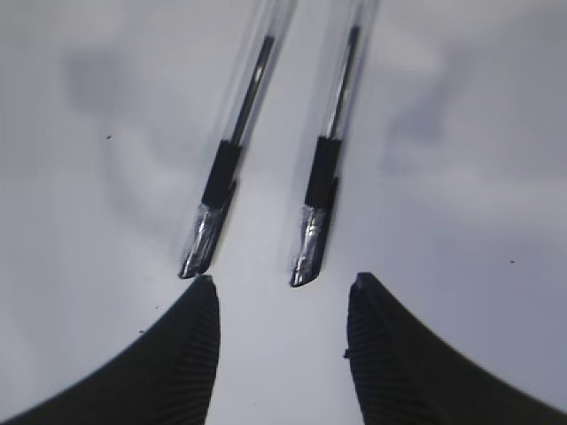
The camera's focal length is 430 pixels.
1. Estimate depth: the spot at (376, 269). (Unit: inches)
~8 in
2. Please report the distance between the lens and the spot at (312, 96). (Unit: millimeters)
~184 mm
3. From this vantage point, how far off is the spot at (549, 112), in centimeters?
~17 cm
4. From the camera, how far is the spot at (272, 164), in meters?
~0.19 m
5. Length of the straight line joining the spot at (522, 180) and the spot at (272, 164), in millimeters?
~103 mm
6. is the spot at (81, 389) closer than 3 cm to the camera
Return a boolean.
false
